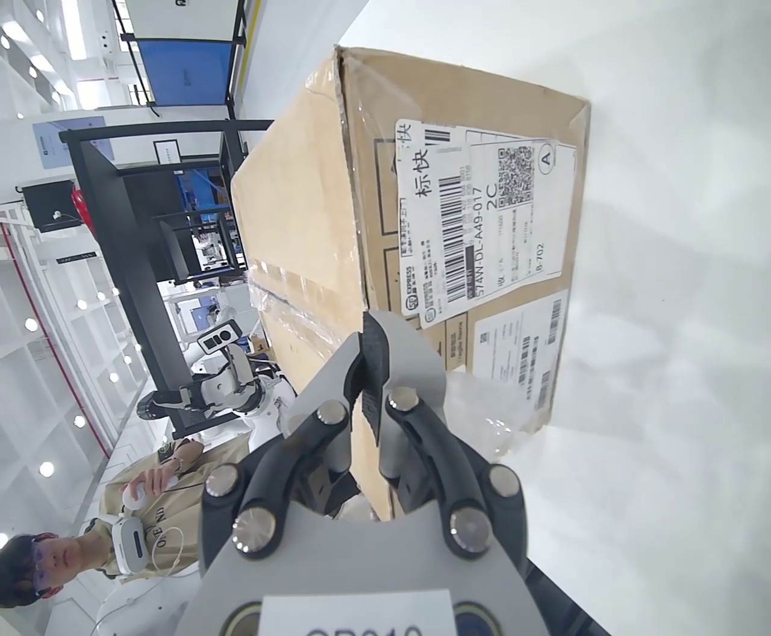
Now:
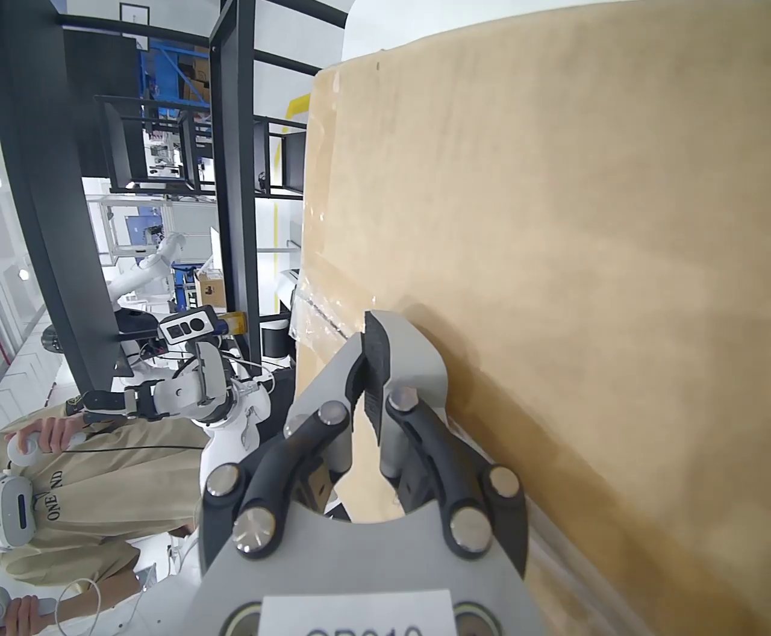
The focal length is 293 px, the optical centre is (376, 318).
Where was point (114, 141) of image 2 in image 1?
[172, 247]
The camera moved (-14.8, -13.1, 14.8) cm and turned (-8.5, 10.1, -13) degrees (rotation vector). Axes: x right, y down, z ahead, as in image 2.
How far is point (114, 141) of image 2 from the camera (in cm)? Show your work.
Match in image 1: (172, 247)
Lens distortion: too large to triangulate
Estimated depth: about 113.8 cm
